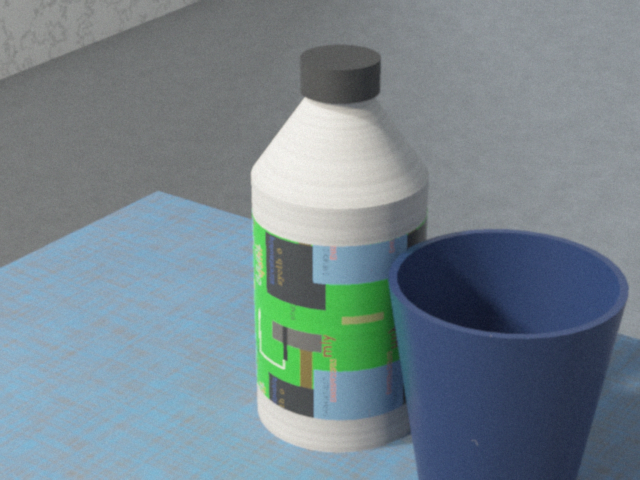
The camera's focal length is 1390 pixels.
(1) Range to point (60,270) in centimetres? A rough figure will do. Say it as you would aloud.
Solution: Sixty-nine centimetres
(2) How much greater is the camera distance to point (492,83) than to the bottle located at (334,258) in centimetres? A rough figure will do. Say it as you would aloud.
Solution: Three hundred eighteen centimetres
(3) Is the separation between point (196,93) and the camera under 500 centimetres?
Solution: Yes
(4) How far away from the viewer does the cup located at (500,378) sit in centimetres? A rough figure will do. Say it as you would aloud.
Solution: Forty-seven centimetres
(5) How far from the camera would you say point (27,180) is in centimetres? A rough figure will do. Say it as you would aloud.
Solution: Three hundred eleven centimetres
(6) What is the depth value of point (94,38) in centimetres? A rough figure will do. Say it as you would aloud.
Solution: Four hundred three centimetres
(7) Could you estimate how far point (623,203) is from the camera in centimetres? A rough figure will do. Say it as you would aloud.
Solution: Two hundred ninety-nine centimetres
